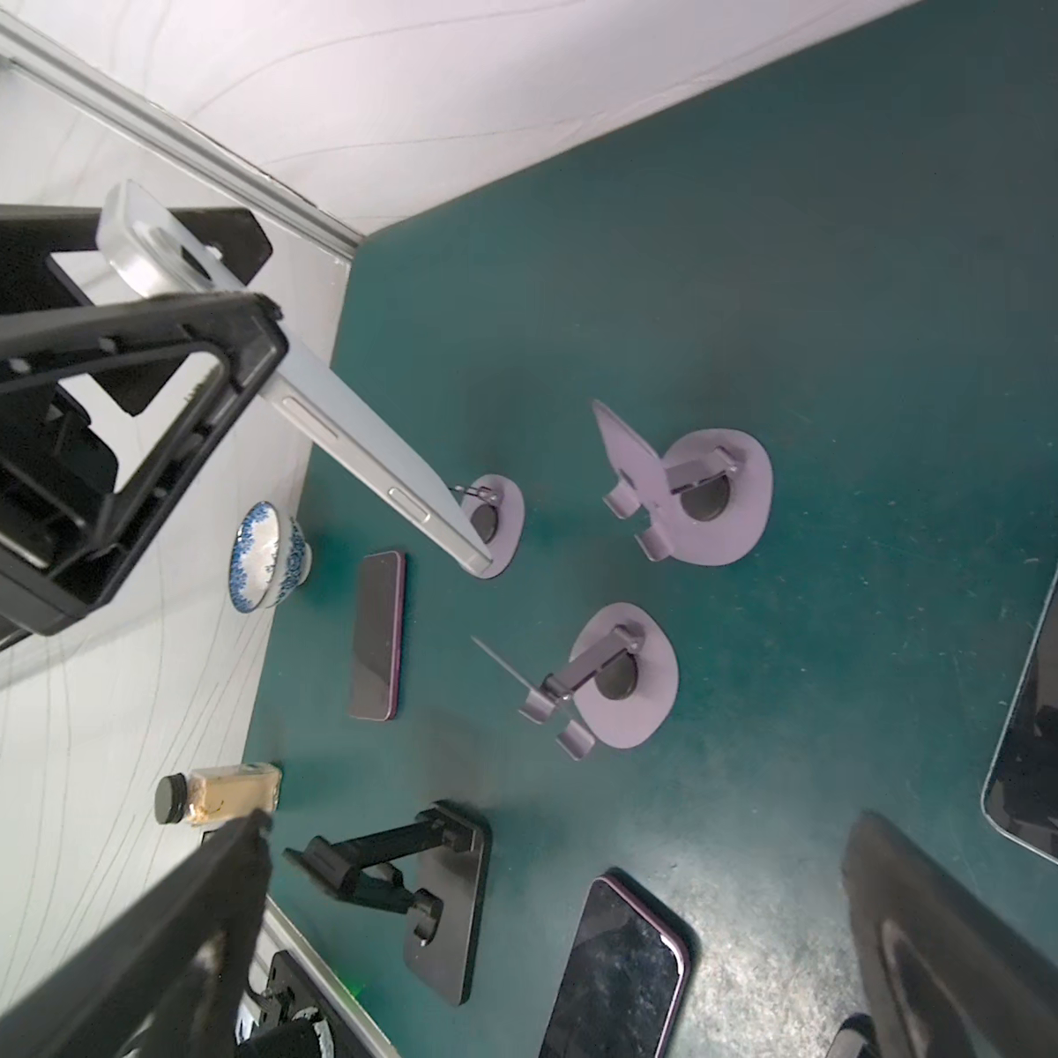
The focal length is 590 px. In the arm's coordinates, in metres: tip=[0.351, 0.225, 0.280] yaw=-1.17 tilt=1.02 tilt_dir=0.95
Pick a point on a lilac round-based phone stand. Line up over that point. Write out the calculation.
Lilac round-based phone stand: pixel (622, 721)
Going straight down, the gripper lands at: (905, 785)
Gap right in the picture ≈ -0.159 m
Gap up in the picture ≈ 0.030 m
Picture right, in the arm's axes = (cos(yaw), sin(yaw)) = (cos(-1.17), sin(-1.17)) = (0.390, -0.921)
Picture up, in the arm's axes = (-sin(yaw), cos(yaw)) = (0.921, 0.390)
Move = gap right × picture right + gap up × picture up = -0.159 × (0.390, -0.921) + 0.030 × (0.921, 0.390) = (-0.034, 0.158) m
New position = tip + move = (0.351, 0.225) + (-0.034, 0.158) = (0.317, 0.383) m
Length of the move = √((-0.034)² + 0.158²) = 0.162 m
Lined up to begin with (within 0.02 m)? 0.162 ≥ 0.02, so no
